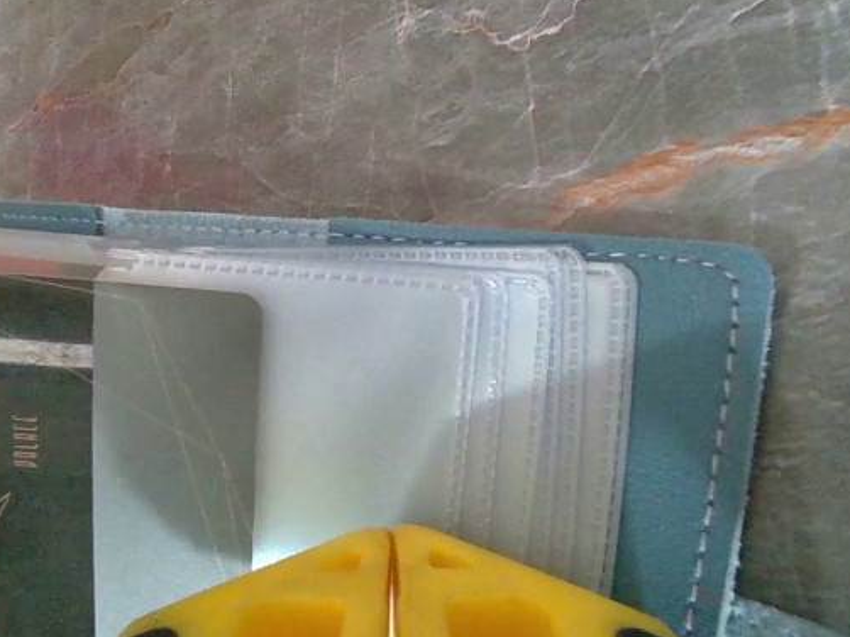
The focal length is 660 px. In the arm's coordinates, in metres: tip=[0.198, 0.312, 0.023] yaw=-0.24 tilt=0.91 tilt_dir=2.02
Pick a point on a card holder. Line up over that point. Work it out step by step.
Card holder: pixel (693, 400)
Spot straight below the gripper: (440, 549)
Offset right in the picture ≈ 0.039 m
Offset up in the picture ≈ 0.021 m
Picture right, in the arm's axes = (cos(yaw), sin(yaw)) = (cos(-0.24), sin(-0.24)) = (0.971, -0.238)
Picture up, in the arm's axes = (-sin(yaw), cos(yaw)) = (0.238, 0.971)
Move = offset right × picture right + offset up × picture up = 0.039 × (0.971, -0.238) + 0.021 × (0.238, 0.971) = (0.043, 0.011) m
Goal = tip + move = (0.198, 0.312) + (0.043, 0.011) = (0.241, 0.323) m
Length of the move = √(0.043² + 0.011²) = 0.044 m
Lined up to begin with (within 0.02 m)? 0.044 ≥ 0.02, so no
